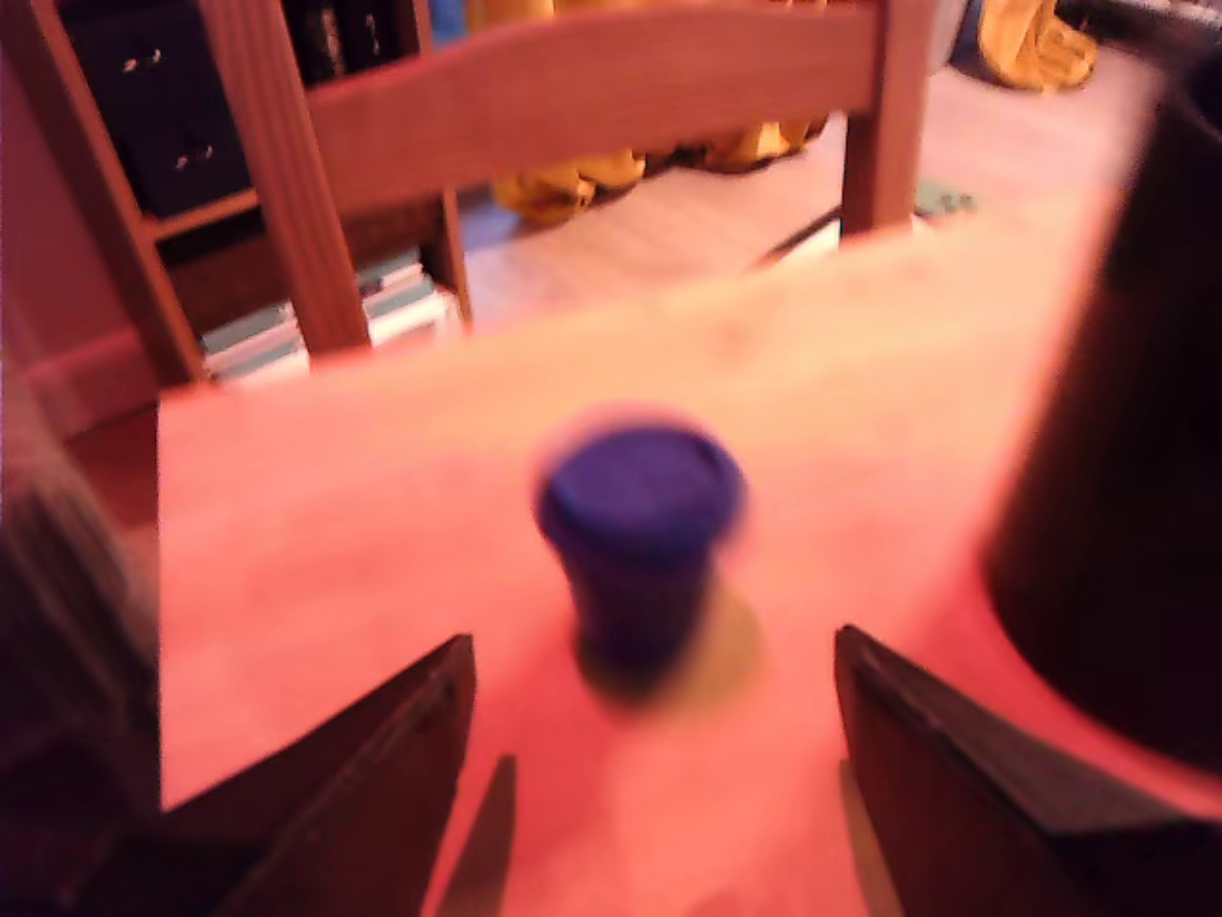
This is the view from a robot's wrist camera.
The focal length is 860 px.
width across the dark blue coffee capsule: 30 mm
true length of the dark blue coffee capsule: 45 mm
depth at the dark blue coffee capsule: 134 mm
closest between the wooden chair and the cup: the cup
